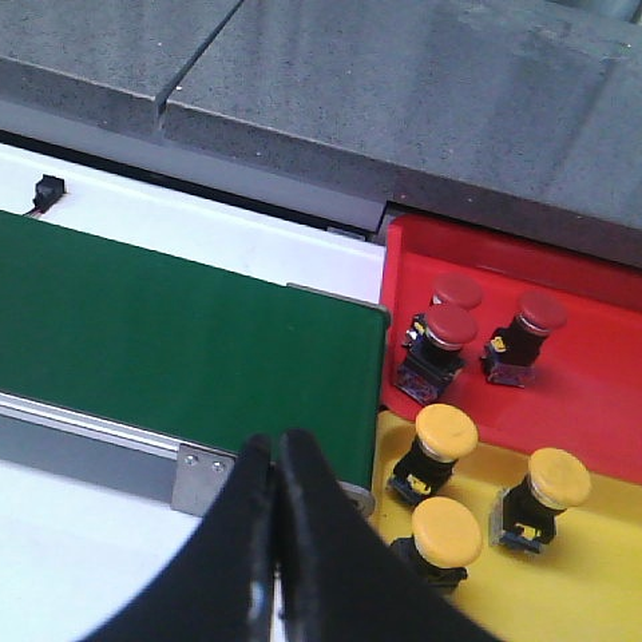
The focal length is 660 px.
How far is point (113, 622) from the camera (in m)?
0.063
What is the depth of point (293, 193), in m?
0.635
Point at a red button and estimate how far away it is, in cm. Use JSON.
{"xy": [455, 288], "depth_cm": 49.4}
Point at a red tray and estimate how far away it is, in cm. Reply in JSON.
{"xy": [615, 397], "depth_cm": 54.8}
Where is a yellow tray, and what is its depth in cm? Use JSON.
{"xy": [621, 574], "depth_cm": 43.0}
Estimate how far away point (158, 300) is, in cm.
44.3
